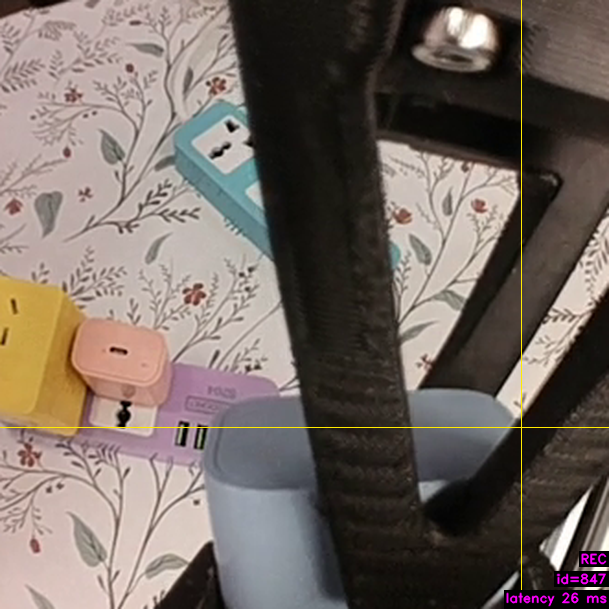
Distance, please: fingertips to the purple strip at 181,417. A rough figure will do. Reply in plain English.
23 cm away.

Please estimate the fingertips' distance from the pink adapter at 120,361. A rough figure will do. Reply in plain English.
Roughly 20 cm.

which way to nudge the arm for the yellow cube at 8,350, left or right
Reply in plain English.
From what I can see, left.

